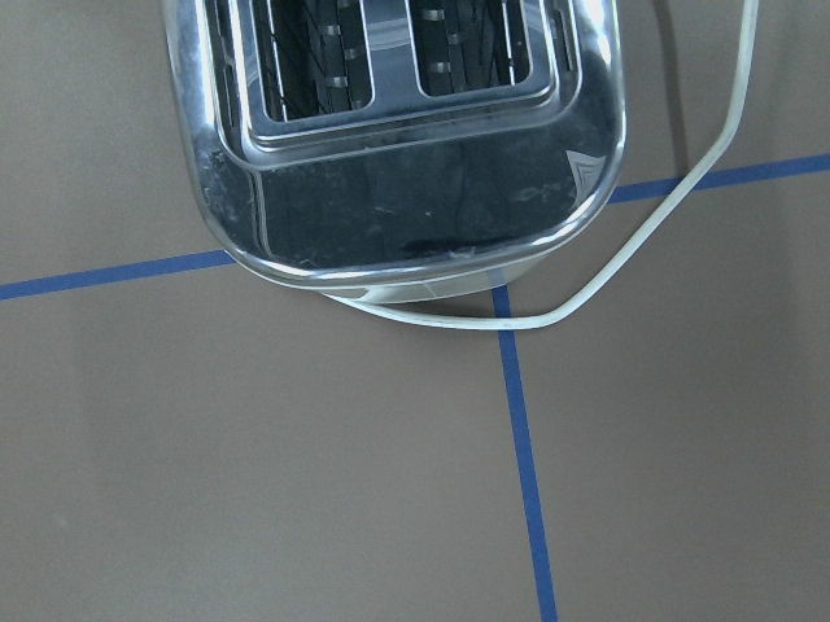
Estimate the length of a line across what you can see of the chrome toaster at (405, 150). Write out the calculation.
True span ~ 14.6 cm
Edges: (187, 150), (621, 150)
Apparent span = 621 - 187 = 434 px
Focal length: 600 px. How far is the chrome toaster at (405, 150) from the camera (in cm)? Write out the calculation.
Distance from the camera = focal length * true span / apparent span = 600 * 14.6 / 434 = 20.2 cm
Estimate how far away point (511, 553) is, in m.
0.375
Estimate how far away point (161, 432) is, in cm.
39.3
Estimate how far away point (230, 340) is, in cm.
39.1
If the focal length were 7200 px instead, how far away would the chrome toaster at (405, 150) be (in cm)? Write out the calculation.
Distance from the camera = focal length * true span / apparent span = 7200 * 14.6 / 434 = 242.2 cm
